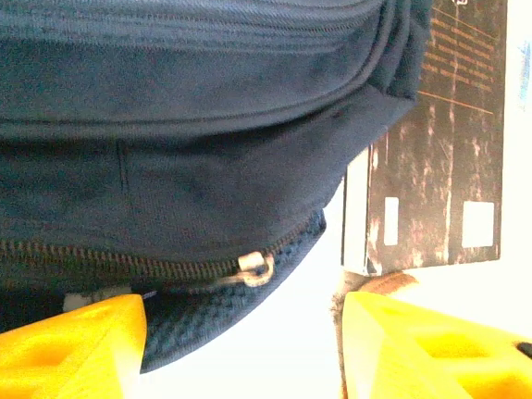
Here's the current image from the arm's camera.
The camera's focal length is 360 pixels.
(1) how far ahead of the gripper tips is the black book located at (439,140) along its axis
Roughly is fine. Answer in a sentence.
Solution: The along-axis distance from the fingertips to the black book located at (439,140) works out to 14cm.
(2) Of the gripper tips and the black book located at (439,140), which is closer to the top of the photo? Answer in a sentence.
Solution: The black book located at (439,140) is nearer the top of the photo than the gripper tips.
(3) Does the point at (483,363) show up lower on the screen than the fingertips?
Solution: Yes.
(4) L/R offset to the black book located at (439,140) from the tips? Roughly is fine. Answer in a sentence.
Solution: The horizontal offset in the image from the tool tip to the black book located at (439,140) is 12cm to the right.
